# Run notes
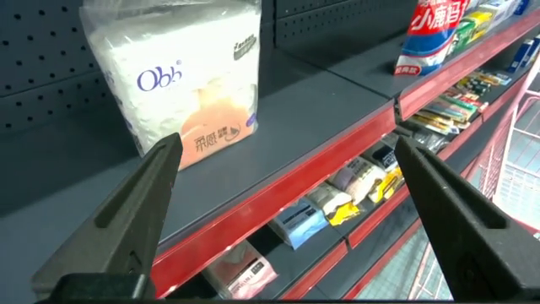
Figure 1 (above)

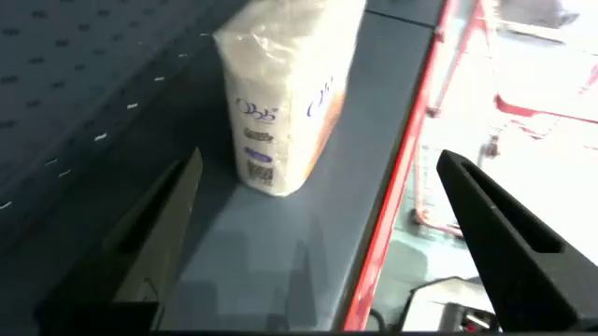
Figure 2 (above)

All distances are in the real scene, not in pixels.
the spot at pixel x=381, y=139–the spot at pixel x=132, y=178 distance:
26.9 centimeters
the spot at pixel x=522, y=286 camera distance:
7.9 centimeters
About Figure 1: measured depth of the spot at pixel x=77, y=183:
33.0 centimeters
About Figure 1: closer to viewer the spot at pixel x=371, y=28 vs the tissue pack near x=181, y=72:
the tissue pack near x=181, y=72
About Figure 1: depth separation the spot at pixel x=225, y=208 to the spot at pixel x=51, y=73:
11.4 centimeters
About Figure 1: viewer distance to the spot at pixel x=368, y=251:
111.0 centimeters
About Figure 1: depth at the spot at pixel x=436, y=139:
97.9 centimeters
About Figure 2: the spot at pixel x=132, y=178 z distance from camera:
31.8 centimeters
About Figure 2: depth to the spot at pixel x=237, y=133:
22.6 centimeters
